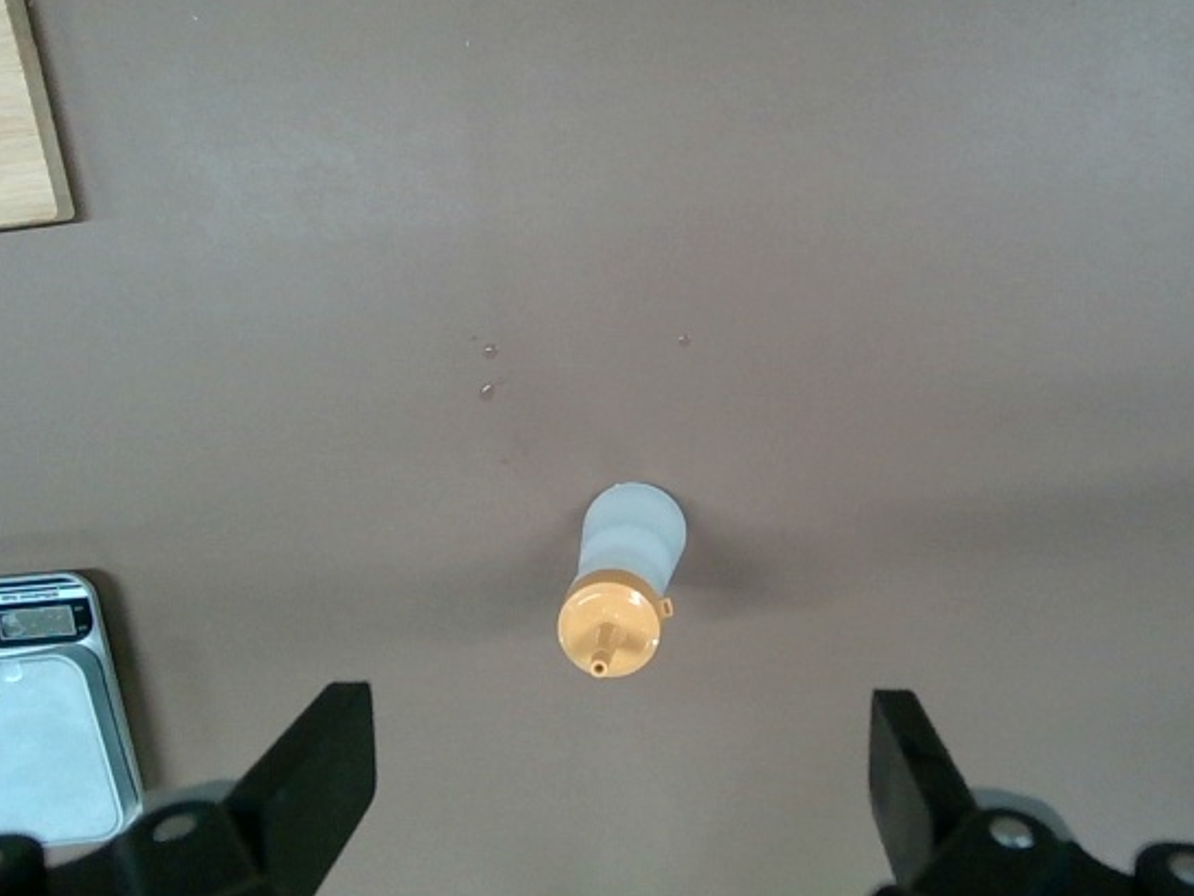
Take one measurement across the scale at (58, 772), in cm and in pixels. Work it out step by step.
Physical span ≈ 19.9 cm
Opposite edges: (60, 575), (60, 846)
Span in pixels = 846 − 575 = 271 px
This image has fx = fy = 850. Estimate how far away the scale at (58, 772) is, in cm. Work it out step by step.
Depth = focal length × physical span ÷ span in pixels = 850 × 19.9 ÷ 271 = 62.4 cm
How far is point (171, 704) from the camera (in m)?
0.625
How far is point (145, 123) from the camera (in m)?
0.548
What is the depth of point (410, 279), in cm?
56.1
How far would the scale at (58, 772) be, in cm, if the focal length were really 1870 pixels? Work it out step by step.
Depth = focal length × physical span ÷ span in pixels = 1870 × 19.9 ÷ 271 = 137.3 cm
